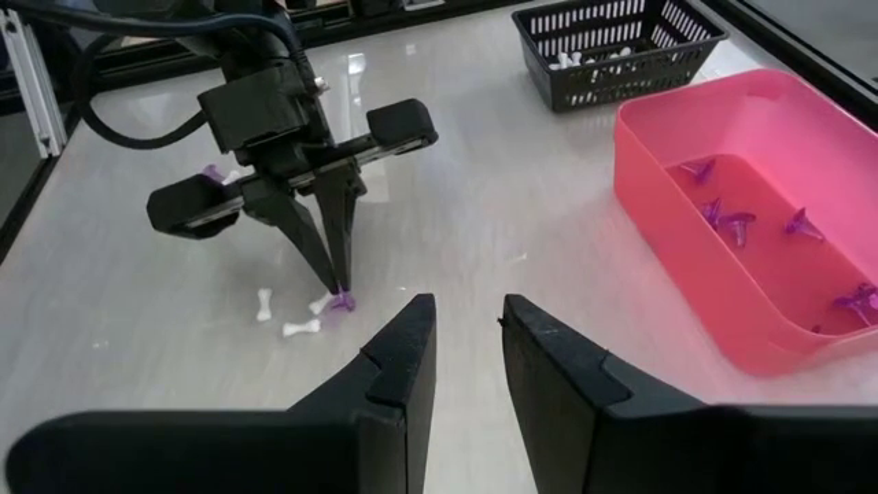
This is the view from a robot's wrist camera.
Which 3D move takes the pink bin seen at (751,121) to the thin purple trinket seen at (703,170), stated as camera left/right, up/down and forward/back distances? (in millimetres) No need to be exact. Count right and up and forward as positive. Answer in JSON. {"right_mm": -28, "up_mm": -34, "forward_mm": 14}
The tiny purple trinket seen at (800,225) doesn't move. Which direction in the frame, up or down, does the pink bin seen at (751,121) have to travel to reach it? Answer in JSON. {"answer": "down"}
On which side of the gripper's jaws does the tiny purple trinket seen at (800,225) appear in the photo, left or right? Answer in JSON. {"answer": "right"}
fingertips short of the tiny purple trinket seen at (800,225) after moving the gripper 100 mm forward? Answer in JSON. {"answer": true}
